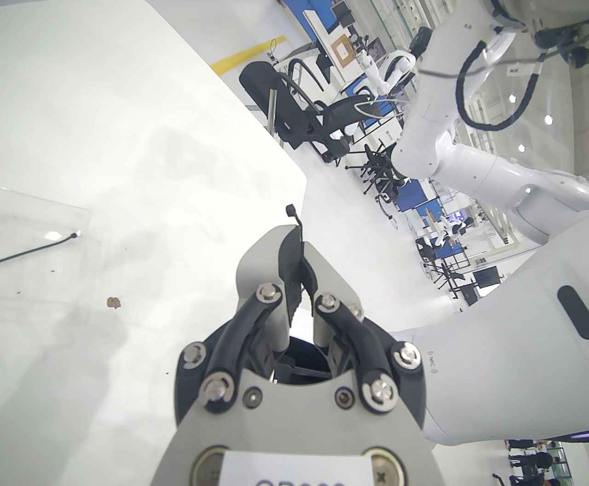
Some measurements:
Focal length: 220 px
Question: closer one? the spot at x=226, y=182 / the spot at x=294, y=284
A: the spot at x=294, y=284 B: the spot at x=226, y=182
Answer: A: the spot at x=294, y=284

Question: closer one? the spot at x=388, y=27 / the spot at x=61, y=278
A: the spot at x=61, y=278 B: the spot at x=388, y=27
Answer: A: the spot at x=61, y=278

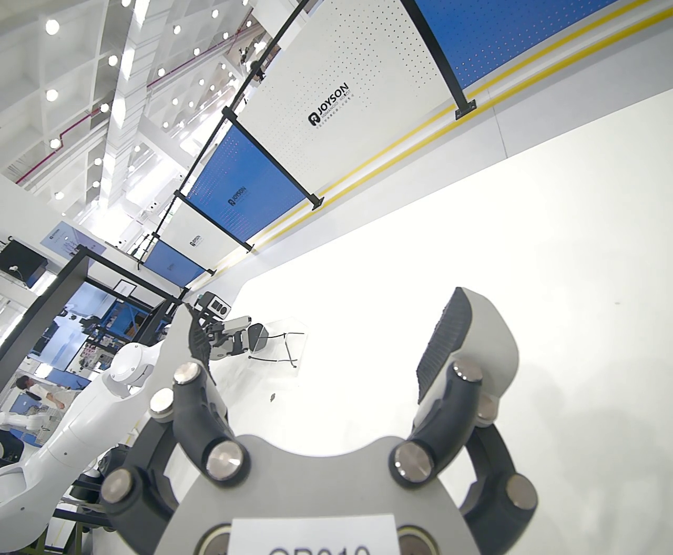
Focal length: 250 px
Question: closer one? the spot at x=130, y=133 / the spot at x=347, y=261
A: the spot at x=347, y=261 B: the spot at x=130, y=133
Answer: A: the spot at x=347, y=261

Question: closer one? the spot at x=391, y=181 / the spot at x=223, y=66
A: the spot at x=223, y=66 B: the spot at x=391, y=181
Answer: B: the spot at x=391, y=181

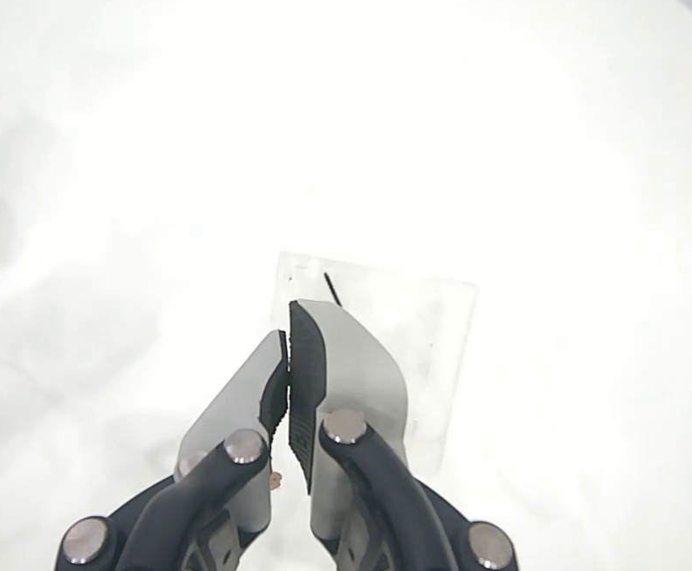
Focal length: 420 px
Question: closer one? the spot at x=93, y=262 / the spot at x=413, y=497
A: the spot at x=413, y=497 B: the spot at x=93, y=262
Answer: A: the spot at x=413, y=497

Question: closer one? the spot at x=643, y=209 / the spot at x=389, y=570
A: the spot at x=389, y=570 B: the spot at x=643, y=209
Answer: A: the spot at x=389, y=570

